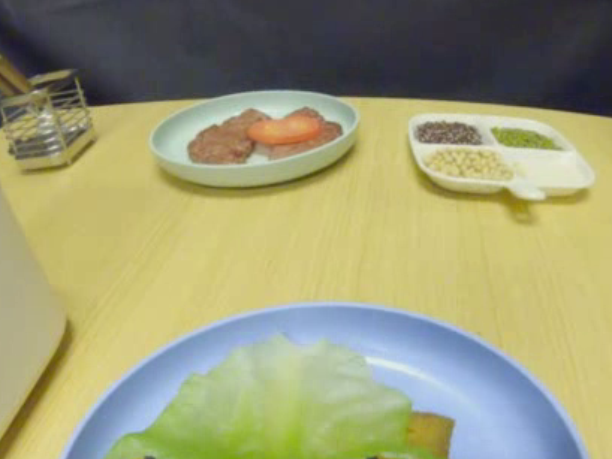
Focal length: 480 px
How far does the wooden table seen at (594, 277) sit from the blue plate seen at (505, 414)?
[A] 0.33 m
[B] 0.16 m
=> [B]
How far would I have to move to get from the spot at pixel (187, 422) to the spot at pixel (461, 287) in a straight line?
[A] 0.08 m
[B] 0.19 m
[C] 0.29 m
[D] 0.12 m
=> [B]
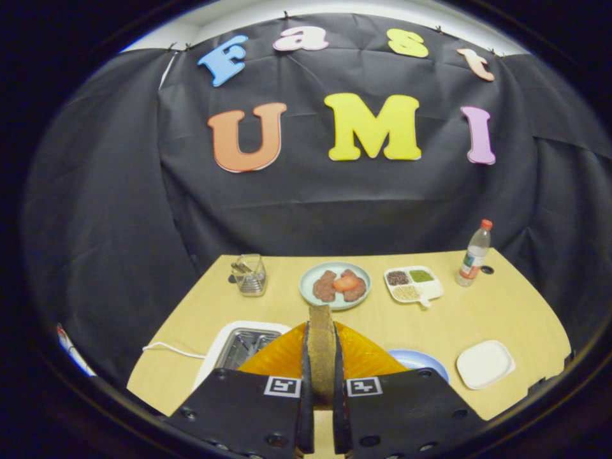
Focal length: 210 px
How far does the toaster seen at (239, 347) sit from the bottle seen at (475, 254)?
[A] 0.60 m
[B] 1.08 m
[C] 0.33 m
[D] 1.95 m
=> [A]
How far would I have to move to get from the blue plate seen at (421, 363) to the divided tray seen at (414, 284) in a straight line?
[A] 0.43 m
[B] 0.28 m
=> [B]
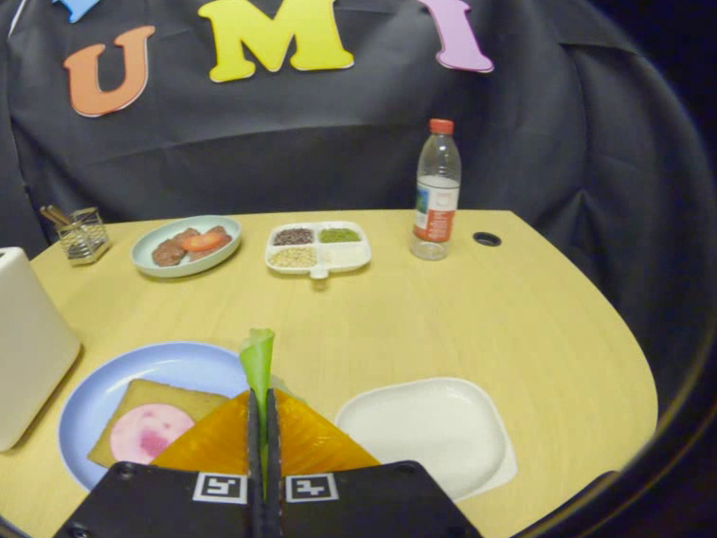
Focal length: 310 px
How far does the red cap seen at (442, 128) sit from the white tray seen at (431, 430)?
[A] 0.62 m
[B] 0.40 m
[C] 0.95 m
=> [B]
How far would I have to move to get from the spot at pixel (455, 225) to the blue plate seen at (104, 391) in a straight line?
[A] 0.36 m
[B] 0.63 m
[C] 1.11 m
=> [B]
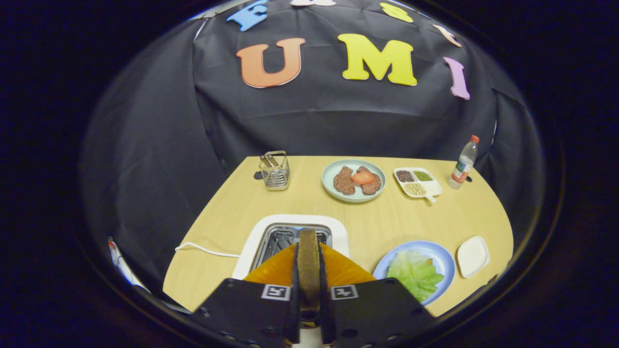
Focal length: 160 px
How far does the wooden table seen at (227, 213) sit from the spot at pixel (342, 107)?
[A] 0.46 m
[B] 0.64 m
=> [B]
How far would I have to move to get from the spot at pixel (210, 99) to the spot at pixel (223, 269) in a straight line?
[A] 0.13 m
[B] 0.24 m
[C] 0.82 m
[D] 0.44 m
=> [C]
